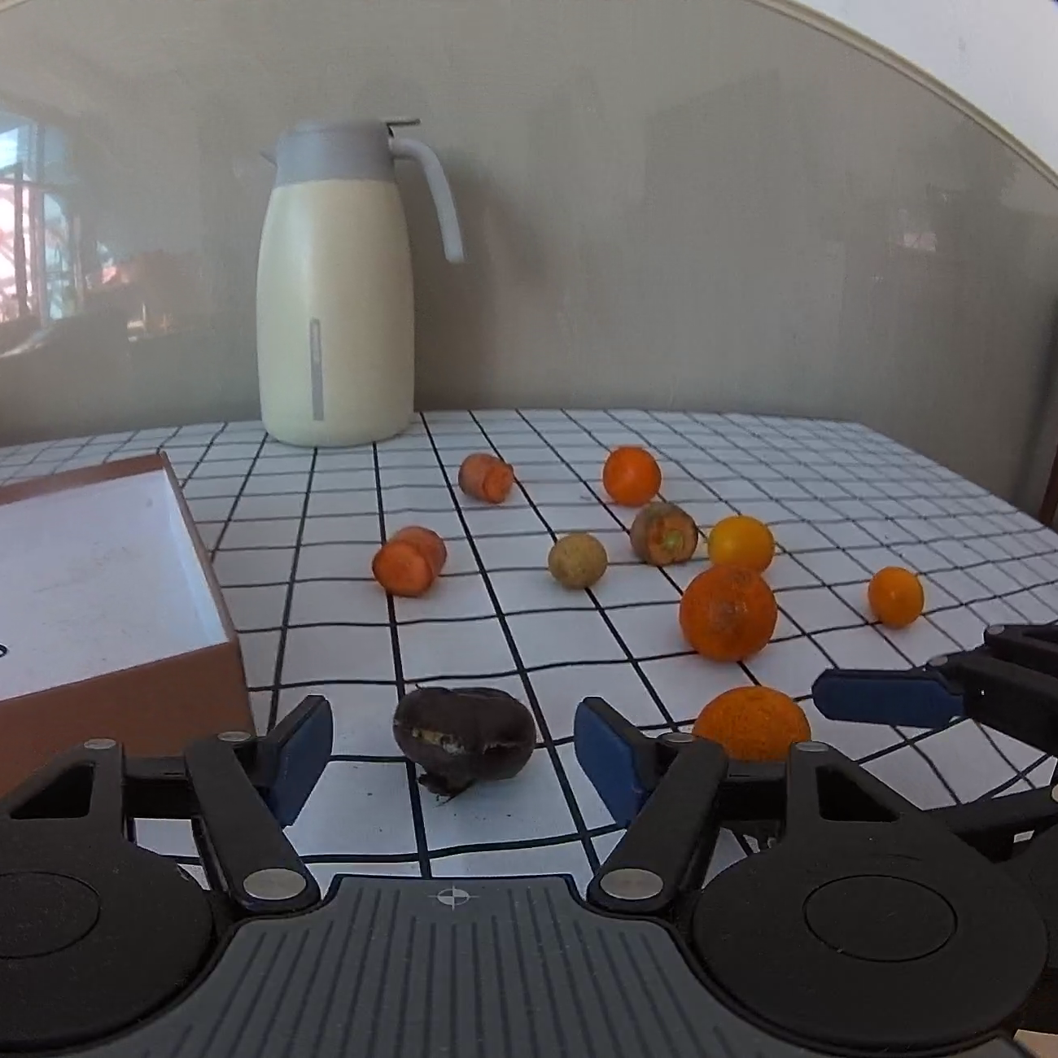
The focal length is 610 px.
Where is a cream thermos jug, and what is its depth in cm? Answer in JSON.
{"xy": [337, 294], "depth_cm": 42.6}
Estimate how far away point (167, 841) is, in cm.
15.4
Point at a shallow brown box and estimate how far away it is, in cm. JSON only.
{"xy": [48, 709], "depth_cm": 14.4}
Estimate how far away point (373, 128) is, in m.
0.386
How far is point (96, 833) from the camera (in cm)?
6.3
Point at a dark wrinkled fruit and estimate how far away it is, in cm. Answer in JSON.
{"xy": [463, 737], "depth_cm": 16.7}
